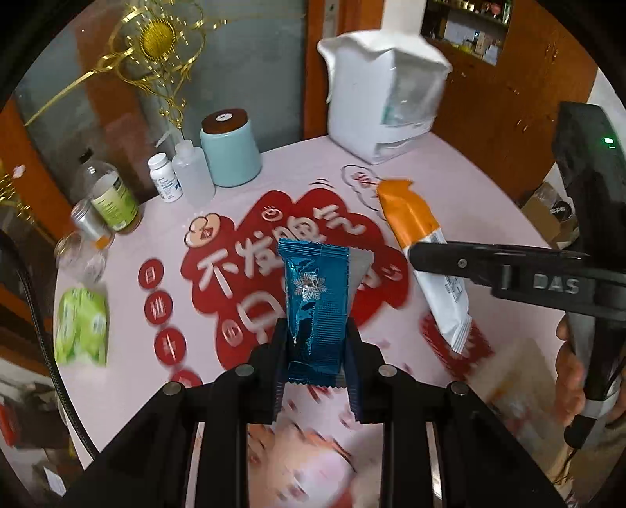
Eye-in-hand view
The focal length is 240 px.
How far into the scene is point <343, 74>, counting from the camera?
Answer:
Point <343, 74> sits about 35.6 cm away.
How far into the scene is point <225, 209>, counting from the camera?
Answer:
Point <225, 209> sits about 41.5 cm away.
How far into the scene is point <201, 297>, counting from the camera?
Answer:
Point <201, 297> sits about 32.9 cm away.
How far into the scene is point <215, 77>, counting from the camera?
Answer:
Point <215, 77> sits about 33.8 cm away.
